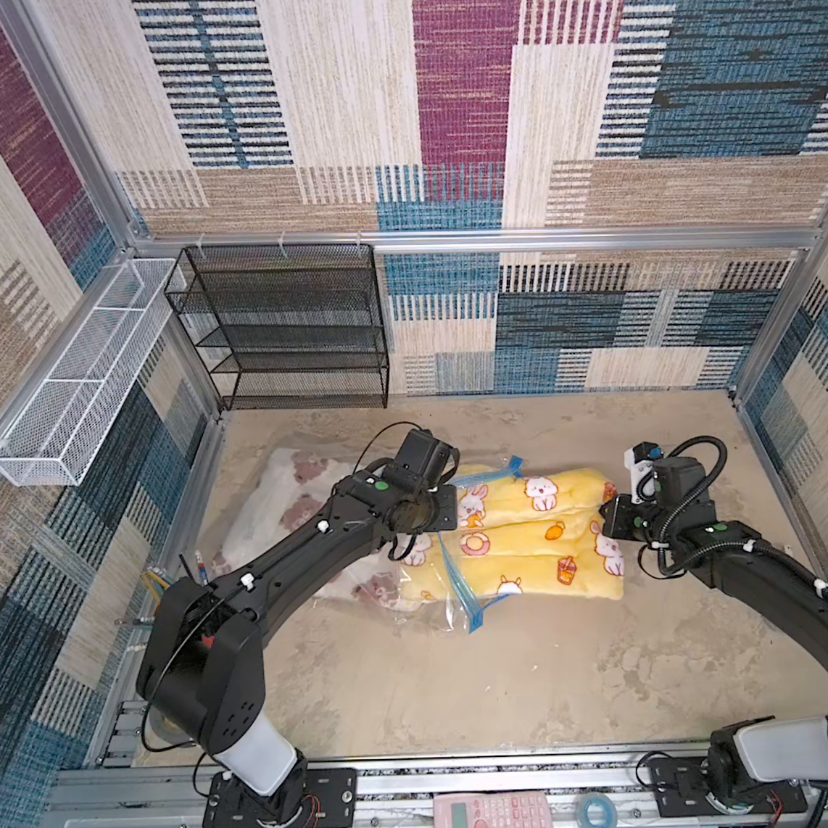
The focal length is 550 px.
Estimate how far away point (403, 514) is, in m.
0.62
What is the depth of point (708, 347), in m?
1.18
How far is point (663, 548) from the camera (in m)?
0.68
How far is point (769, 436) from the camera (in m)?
1.17
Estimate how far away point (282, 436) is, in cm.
116.0
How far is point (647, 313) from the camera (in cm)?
111.5
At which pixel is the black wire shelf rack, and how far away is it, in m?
(283, 328), 1.132 m
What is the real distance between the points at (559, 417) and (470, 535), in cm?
40.1
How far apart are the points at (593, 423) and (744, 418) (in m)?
0.36
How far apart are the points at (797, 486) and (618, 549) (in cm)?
46.4
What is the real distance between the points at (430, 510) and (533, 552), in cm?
24.6
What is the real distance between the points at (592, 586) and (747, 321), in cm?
66.4
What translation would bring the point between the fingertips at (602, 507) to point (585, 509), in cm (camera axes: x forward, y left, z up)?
-0.5, 3.0, -0.3
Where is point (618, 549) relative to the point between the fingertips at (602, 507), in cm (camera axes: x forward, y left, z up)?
-2.9, -1.8, -6.6
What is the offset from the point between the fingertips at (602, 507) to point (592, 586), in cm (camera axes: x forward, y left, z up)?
-4.1, 2.7, -12.1
